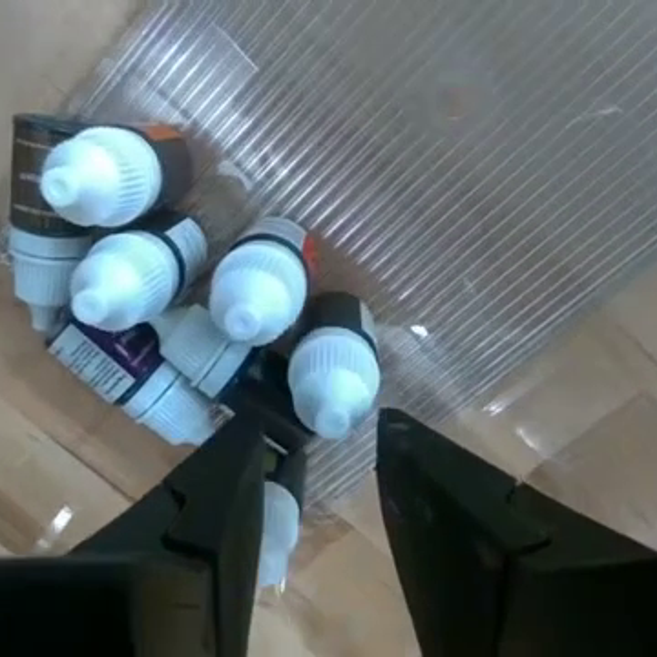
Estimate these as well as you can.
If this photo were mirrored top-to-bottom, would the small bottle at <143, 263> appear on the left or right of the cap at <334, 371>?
left
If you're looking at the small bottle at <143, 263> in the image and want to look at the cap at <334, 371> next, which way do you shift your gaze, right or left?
right
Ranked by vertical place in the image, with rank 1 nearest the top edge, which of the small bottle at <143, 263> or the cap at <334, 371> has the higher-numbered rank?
the cap
